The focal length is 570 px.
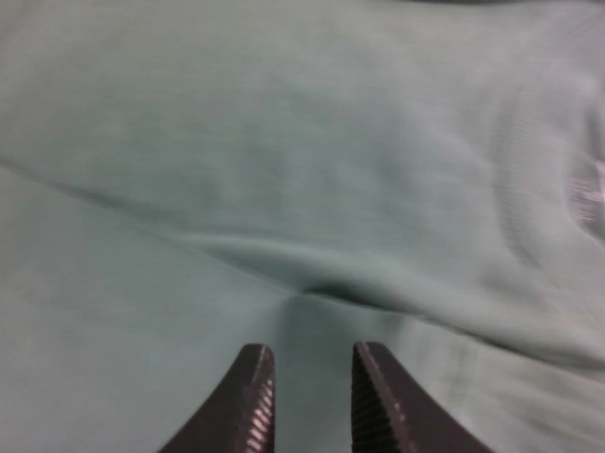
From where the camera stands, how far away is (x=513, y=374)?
0.219 m

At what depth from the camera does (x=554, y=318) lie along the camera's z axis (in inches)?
8.74

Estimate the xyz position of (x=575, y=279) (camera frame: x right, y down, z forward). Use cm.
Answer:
(10.6, 2.1, 22.5)

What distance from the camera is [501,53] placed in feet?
0.818

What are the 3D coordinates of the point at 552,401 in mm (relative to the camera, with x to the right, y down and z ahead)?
(94, 66, 216)

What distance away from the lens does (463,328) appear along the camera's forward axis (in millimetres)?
221

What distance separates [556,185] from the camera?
23.5cm

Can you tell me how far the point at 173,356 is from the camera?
0.712 ft

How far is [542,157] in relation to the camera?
0.780 ft

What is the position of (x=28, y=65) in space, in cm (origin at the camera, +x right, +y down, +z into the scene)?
(-12.1, -7.1, 25.3)

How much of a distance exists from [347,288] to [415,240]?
0.111 feet

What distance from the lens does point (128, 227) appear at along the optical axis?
0.752ft

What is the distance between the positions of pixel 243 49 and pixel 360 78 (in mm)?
52

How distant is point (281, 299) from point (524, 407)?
100 mm

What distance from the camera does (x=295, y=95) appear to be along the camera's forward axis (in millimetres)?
244

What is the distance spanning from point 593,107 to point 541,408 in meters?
0.126

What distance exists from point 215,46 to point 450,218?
124mm

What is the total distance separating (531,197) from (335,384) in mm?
109
